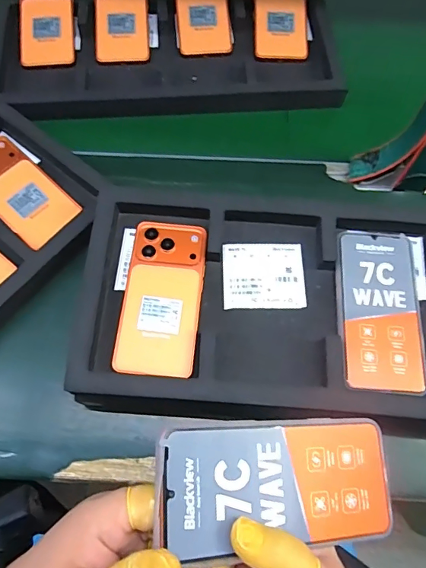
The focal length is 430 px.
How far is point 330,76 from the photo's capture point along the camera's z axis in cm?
62.8

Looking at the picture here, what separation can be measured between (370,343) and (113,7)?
23.51 inches

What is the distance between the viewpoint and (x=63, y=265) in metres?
0.48

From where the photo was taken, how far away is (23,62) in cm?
61.1

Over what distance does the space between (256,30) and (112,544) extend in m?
0.67

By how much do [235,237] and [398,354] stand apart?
0.20 meters

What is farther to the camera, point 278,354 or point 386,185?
point 386,185

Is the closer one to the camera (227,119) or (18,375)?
(18,375)

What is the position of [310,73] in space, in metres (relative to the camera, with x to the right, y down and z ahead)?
(0.137, -0.296, 0.632)

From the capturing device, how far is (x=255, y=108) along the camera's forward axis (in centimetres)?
60.5

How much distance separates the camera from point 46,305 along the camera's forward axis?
469 mm

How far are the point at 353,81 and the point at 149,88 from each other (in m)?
0.28

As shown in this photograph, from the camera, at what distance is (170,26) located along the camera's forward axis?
0.66m

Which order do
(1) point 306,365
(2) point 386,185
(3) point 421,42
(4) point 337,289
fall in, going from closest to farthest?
1. (1) point 306,365
2. (4) point 337,289
3. (2) point 386,185
4. (3) point 421,42

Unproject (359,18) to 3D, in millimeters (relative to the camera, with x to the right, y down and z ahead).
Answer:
(212, -384, 659)

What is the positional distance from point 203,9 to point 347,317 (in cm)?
51.5

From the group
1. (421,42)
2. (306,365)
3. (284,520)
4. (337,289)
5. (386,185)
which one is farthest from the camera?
(421,42)

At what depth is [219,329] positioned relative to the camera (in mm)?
414

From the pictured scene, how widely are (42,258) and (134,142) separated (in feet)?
0.72

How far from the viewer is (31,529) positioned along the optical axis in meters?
0.29

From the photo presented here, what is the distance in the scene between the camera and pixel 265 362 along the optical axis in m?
0.40

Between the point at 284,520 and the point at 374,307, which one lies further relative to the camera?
the point at 374,307

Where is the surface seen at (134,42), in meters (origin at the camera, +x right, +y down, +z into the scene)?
(-0.114, -0.347, 0.634)
